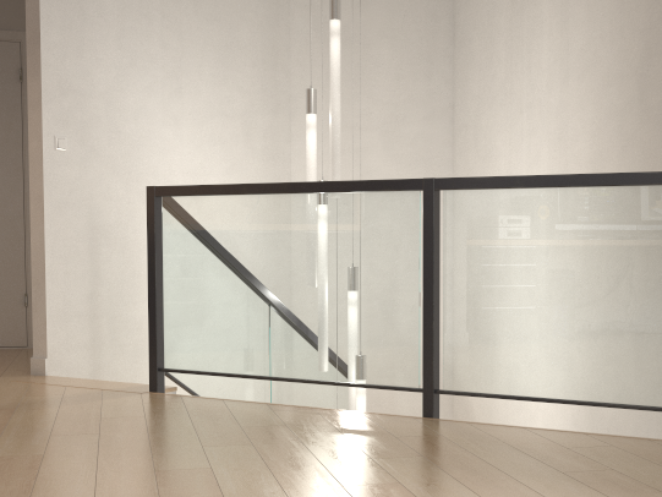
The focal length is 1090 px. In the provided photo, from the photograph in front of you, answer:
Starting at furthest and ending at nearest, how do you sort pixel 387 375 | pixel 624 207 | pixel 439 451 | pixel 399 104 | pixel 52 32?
pixel 399 104 → pixel 52 32 → pixel 387 375 → pixel 624 207 → pixel 439 451

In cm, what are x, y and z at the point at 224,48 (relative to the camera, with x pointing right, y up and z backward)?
(-69, 131, -731)

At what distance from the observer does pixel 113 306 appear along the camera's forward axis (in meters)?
6.47

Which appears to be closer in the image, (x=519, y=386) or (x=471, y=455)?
(x=471, y=455)

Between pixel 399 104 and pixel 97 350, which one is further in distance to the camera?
pixel 399 104

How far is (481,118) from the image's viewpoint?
24.7 feet

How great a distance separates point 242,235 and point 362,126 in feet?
10.2

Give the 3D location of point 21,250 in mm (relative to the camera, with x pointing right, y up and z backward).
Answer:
(-2086, -20, -7573)

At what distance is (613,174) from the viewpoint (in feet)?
13.3

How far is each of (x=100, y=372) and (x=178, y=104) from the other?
175 cm

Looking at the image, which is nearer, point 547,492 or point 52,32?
point 547,492

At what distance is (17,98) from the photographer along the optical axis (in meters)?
7.56

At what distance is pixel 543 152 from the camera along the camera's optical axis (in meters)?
6.39

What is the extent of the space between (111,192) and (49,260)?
60 centimetres

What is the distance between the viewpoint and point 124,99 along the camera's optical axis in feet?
21.5

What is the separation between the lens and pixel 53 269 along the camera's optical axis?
6.10m

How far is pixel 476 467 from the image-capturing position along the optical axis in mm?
3511

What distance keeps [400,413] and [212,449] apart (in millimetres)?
4355

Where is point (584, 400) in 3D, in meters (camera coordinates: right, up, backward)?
(0.99, -0.59, -4.14)

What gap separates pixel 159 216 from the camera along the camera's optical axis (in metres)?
5.37

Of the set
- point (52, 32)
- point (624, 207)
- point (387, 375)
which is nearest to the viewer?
point (624, 207)

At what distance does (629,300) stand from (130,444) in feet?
6.34

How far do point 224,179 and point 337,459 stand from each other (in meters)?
3.89
